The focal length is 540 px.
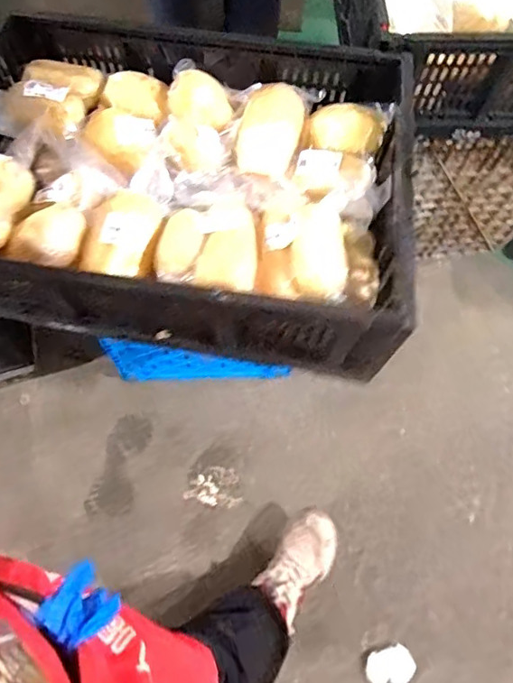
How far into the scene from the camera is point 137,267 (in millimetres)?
623

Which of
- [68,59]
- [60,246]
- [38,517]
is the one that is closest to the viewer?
[60,246]

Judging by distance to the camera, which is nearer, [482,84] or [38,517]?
[482,84]

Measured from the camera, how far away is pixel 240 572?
49.36 inches

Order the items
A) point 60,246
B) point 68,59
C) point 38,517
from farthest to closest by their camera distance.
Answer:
point 38,517 → point 68,59 → point 60,246

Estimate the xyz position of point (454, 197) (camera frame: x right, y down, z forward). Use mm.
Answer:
(431, -331, 1159)

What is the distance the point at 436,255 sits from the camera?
142.9 centimetres

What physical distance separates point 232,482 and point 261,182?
2.550ft

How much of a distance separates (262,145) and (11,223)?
1.139 feet

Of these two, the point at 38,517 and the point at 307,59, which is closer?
the point at 307,59

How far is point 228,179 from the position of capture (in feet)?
2.306

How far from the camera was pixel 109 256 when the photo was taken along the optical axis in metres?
0.625

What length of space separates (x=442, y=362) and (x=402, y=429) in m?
0.190

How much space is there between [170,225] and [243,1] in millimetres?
992

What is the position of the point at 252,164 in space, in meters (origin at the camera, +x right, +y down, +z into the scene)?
(-0.006, -0.250, 0.703)

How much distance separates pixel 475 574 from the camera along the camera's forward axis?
1.286 meters

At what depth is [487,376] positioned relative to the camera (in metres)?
1.382

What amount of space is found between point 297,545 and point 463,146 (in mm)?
810

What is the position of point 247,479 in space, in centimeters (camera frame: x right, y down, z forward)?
(-2.5, 26.4, 130.0)

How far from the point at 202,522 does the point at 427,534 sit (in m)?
0.467

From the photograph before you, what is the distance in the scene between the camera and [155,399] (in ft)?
4.326

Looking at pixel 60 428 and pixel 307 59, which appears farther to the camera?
pixel 60 428

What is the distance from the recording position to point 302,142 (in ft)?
2.396
